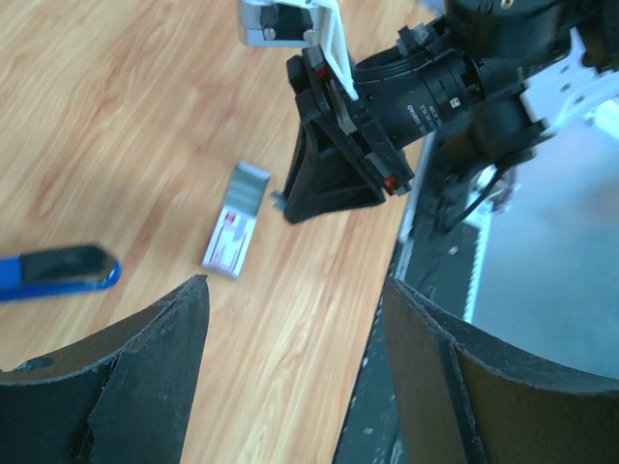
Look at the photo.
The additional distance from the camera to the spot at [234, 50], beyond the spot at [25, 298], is 15 cm.
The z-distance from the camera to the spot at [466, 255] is 56 cm.
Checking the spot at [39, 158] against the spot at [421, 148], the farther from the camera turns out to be the spot at [421, 148].
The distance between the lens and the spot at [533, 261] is 61 cm.
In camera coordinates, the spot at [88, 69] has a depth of 43 cm.
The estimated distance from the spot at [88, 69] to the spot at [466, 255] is 50 cm.
